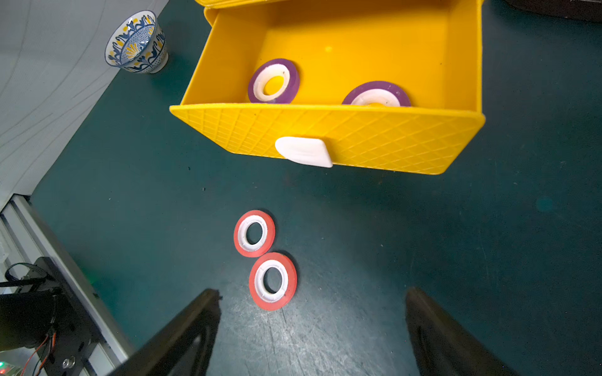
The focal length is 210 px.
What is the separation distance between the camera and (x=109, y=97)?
44.6 cm

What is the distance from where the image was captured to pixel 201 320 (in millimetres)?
83

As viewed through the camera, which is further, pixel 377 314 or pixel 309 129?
pixel 377 314

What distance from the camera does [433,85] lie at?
162 millimetres

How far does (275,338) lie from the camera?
0.711 feet

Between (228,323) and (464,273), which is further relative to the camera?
(228,323)

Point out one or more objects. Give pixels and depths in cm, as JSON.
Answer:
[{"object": "blue-patterned bowl", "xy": [137, 42], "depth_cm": 42.4}, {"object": "red rolls", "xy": [237, 234], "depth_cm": 25.6}]

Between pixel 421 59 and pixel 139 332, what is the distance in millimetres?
412

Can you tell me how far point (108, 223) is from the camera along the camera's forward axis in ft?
1.095

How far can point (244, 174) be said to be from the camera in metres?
0.292

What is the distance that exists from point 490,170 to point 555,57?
0.143 m

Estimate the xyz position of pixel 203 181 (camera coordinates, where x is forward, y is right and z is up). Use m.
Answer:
(0.308, -0.150, 0.003)

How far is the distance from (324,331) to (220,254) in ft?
0.482

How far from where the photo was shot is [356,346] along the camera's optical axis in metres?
0.196

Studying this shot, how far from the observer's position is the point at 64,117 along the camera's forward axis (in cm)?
45.5

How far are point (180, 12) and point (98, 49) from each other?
7.62 inches

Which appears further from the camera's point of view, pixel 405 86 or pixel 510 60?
pixel 510 60

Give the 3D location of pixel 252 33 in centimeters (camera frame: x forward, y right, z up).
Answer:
(20.7, -5.3, 13.9)
